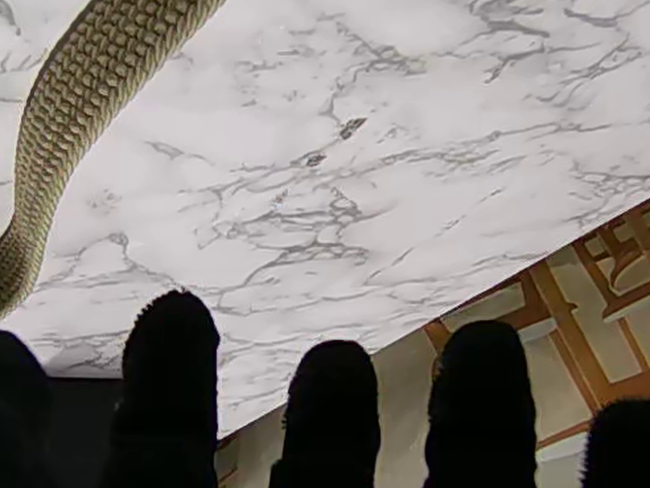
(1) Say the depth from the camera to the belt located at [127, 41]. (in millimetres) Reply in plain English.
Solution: From the viewpoint of this photo, the belt located at [127, 41] is 214 mm away.
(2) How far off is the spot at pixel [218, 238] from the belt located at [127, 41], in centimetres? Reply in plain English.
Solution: A string stretched from the belt located at [127, 41] to the spot at pixel [218, 238] would measure 17.1 cm.
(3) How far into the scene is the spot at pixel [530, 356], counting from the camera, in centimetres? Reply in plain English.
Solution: From the viewpoint of this photo, the spot at pixel [530, 356] is 70.4 cm away.
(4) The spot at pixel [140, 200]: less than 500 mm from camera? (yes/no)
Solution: yes
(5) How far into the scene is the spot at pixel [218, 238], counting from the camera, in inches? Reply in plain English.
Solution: Looking through the camera, the spot at pixel [218, 238] is about 14.8 in away.
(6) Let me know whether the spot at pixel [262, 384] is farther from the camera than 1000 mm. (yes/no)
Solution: no
